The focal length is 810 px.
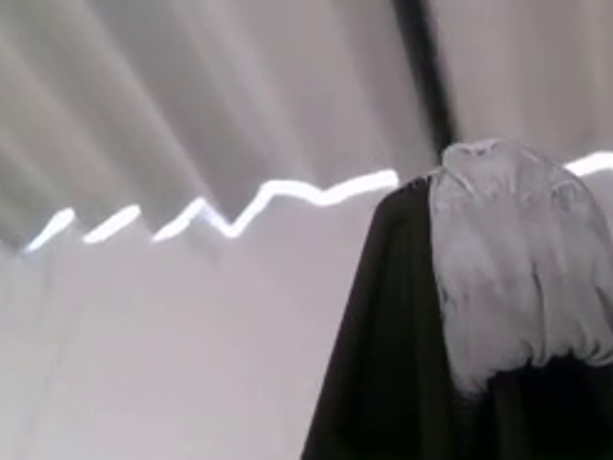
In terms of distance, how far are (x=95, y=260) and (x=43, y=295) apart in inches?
4.92

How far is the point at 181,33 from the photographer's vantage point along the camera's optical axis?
1336 millimetres

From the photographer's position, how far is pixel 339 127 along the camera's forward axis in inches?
57.60

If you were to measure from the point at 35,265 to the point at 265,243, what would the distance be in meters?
0.527

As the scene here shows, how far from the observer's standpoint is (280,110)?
1454 millimetres

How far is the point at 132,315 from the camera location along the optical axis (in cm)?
159.4

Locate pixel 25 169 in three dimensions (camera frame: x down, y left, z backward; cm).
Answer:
(-12.1, 56.0, -165.9)

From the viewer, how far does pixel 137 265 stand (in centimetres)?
166.6

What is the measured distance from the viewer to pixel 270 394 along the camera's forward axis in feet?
4.573

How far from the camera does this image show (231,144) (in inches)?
60.69

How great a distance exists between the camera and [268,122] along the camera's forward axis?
148.6 centimetres

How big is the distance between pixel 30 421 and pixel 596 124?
3.787ft

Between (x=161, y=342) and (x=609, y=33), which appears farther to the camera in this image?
(x=161, y=342)

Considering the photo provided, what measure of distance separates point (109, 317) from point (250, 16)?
672 mm

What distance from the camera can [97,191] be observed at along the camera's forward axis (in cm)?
168.1

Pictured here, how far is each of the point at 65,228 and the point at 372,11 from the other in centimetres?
89.4

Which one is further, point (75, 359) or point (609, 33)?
point (75, 359)

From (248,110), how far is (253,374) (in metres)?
0.474

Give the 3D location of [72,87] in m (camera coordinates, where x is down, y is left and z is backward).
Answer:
(-0.249, 0.407, -1.443)

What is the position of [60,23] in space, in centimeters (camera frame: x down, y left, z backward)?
(-33.3, 39.4, -132.6)

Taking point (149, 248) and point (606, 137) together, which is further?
point (149, 248)
